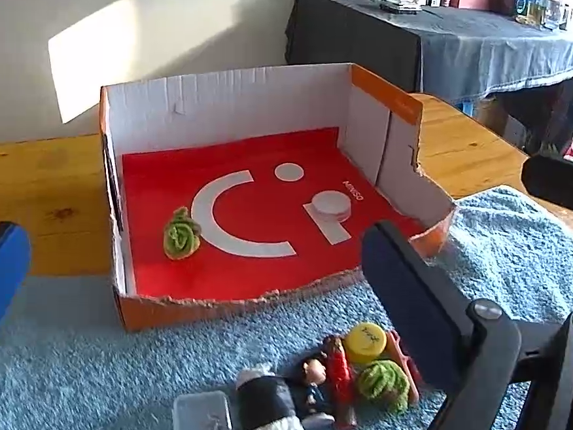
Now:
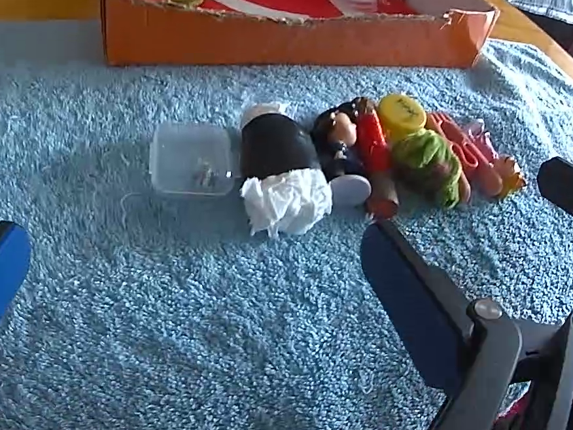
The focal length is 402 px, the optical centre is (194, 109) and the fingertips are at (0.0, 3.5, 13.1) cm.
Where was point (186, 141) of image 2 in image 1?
[197, 402]
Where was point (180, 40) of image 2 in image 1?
[182, 317]
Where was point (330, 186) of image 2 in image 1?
[302, 426]
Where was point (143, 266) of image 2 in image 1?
out of view
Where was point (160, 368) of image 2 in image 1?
out of view
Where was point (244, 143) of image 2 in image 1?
[240, 399]
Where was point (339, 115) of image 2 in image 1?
[311, 363]
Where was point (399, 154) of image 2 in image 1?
[359, 386]
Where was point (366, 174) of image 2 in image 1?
[332, 407]
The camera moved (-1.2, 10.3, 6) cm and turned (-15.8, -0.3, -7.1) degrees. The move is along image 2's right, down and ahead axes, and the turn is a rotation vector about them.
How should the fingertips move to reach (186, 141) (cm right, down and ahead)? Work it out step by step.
Same point in image 1: (197, 402)
Lens distortion: too large to triangulate
Estimated depth ≈ 18.9 cm
Right of the camera = (x - centre x) × depth / focal length = (186 - 194) × 18.9 / 402 = -0.4 cm
Down from the camera = (y - centre y) × depth / focal length = (141 - 109) × 18.9 / 402 = 1.5 cm
From the fingertips = (right, down, depth) - fingertips = (-0.4, 1.5, 18.9) - (0.0, 3.5, 13.1) = (-0.4, -2.0, 5.8) cm
Between the fingers? no
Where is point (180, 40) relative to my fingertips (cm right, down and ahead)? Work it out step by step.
Same point in image 1: (182, 317)
Lens distortion: too large to triangulate
Estimated depth ≈ 21.6 cm
Right of the camera = (x - centre x) × depth / focal length = (180 - 194) × 21.6 / 402 = -0.8 cm
Down from the camera = (y - centre y) × depth / focal length = (40 - 109) × 21.6 / 402 = -3.7 cm
From the fingertips = (right, down, depth) - fingertips = (-0.8, -3.7, 21.6) - (0.0, 3.5, 13.1) = (-0.8, -7.2, 8.5) cm
Between the fingers? no
